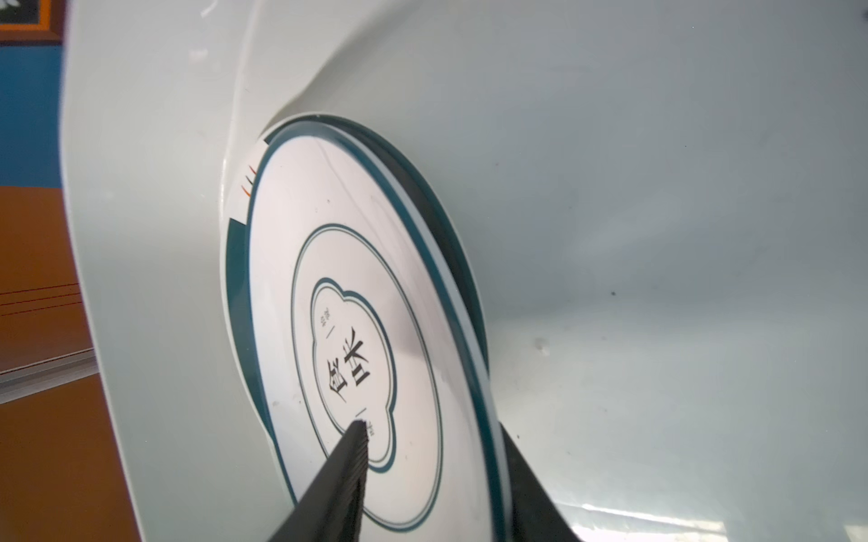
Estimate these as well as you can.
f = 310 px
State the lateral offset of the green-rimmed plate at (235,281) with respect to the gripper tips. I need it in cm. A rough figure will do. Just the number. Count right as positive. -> -12
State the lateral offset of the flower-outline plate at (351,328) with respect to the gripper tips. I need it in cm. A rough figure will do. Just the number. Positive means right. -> -3
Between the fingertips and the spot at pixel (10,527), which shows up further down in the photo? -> the spot at pixel (10,527)
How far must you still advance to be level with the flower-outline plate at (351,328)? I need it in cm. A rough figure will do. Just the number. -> 5
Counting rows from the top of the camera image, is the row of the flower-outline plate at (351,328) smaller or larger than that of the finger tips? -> smaller
